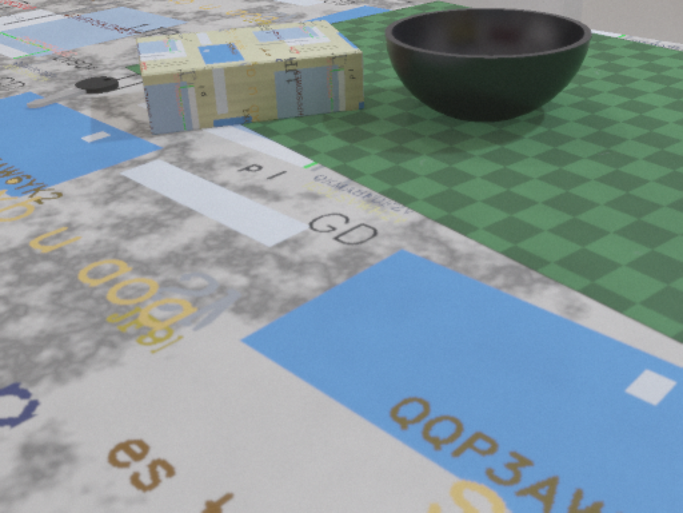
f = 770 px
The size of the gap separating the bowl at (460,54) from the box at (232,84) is 1.1 centimetres.
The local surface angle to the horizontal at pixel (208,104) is 90 deg.
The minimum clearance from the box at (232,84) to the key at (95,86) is 1.8 centimetres.
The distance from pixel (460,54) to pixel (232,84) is 11.6 centimetres.
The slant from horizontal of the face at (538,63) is 83 deg.
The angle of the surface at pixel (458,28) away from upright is 16 deg.
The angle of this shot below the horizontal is 30 deg.
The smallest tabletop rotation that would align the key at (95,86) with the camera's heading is 41 deg.
